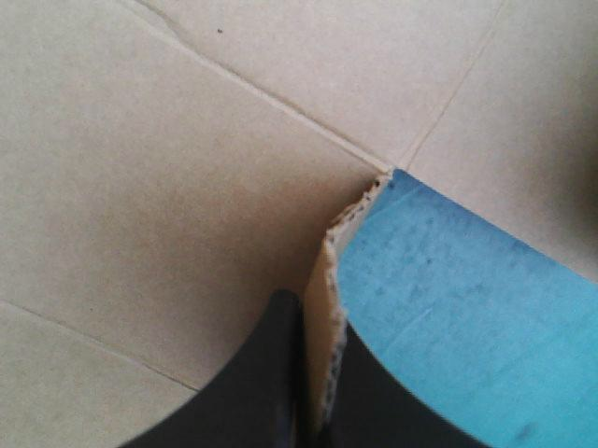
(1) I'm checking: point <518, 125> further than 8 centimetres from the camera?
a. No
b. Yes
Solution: b. Yes
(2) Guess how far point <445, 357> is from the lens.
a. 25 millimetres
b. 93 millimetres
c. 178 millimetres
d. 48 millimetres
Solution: c. 178 millimetres
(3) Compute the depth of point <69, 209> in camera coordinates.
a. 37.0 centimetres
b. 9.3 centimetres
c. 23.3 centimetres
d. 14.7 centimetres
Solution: d. 14.7 centimetres
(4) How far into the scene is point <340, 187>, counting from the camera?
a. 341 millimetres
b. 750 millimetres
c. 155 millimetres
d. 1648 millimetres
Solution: c. 155 millimetres
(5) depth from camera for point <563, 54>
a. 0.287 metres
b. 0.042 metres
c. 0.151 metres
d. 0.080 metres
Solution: c. 0.151 metres
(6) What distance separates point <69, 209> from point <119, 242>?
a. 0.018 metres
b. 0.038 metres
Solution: a. 0.018 metres
